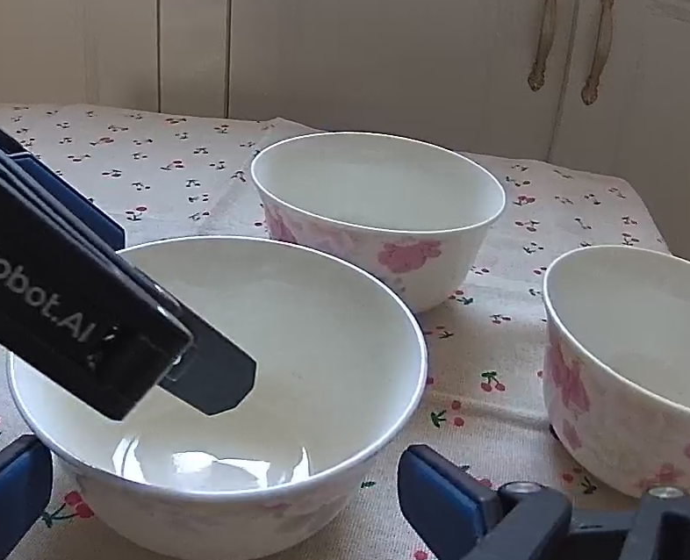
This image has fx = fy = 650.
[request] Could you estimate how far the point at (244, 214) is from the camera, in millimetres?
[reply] 357 millimetres.
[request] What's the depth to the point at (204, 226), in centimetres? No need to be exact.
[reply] 34 centimetres.
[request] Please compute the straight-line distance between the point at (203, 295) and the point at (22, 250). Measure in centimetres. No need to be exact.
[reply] 12 centimetres.
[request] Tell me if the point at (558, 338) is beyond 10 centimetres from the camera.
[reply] Yes.
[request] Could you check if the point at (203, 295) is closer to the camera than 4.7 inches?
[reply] No.
